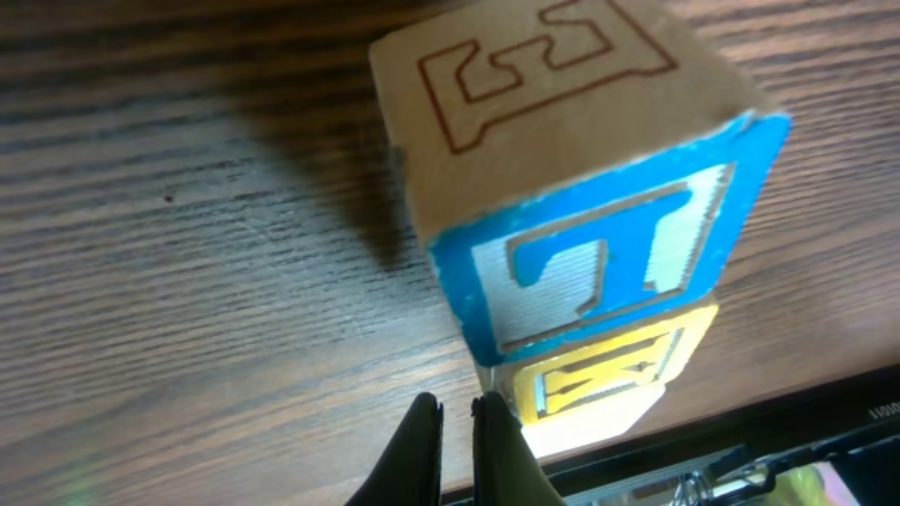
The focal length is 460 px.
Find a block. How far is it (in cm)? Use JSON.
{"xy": [585, 135], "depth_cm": 3.7}
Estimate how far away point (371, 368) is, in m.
0.118
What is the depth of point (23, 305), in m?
0.071
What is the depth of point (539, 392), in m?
0.072
